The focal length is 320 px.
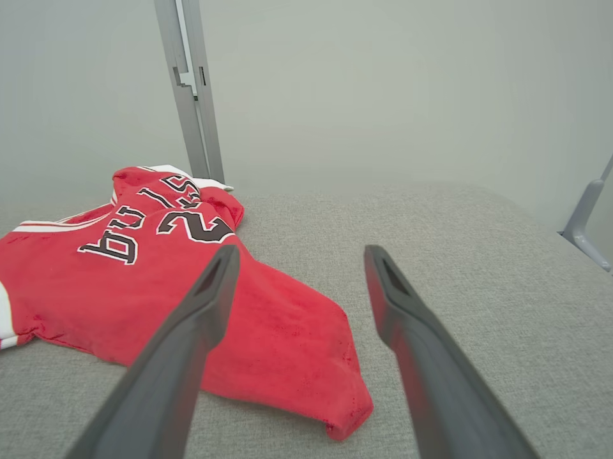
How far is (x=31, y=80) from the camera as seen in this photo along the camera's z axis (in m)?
0.595

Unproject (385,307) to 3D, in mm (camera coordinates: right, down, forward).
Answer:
(21, 21, 86)

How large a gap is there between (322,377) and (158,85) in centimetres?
66.2

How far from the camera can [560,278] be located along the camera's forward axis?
0.312 m

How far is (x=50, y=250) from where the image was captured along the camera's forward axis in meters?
0.311

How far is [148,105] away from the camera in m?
0.644

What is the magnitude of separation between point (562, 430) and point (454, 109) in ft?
2.153

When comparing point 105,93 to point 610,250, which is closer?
point 105,93

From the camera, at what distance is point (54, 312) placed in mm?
225

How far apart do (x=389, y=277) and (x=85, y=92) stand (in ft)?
2.532

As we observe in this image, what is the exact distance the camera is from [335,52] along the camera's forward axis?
621mm

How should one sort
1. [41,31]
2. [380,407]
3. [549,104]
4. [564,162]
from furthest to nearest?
[564,162] → [549,104] → [41,31] → [380,407]

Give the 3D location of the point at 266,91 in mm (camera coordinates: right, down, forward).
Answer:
(-83, -288, 651)

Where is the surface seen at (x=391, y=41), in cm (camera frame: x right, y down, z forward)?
(16.7, -36.9, 61.8)

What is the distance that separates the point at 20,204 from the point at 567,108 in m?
1.062

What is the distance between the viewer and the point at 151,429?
0.174ft

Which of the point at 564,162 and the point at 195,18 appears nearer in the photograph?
the point at 195,18

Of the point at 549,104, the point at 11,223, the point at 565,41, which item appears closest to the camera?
the point at 11,223

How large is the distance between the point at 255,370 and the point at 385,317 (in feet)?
0.441

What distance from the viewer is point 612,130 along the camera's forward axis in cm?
75.2

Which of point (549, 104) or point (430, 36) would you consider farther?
point (549, 104)

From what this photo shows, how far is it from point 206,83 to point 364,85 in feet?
1.072

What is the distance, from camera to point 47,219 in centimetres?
37.6
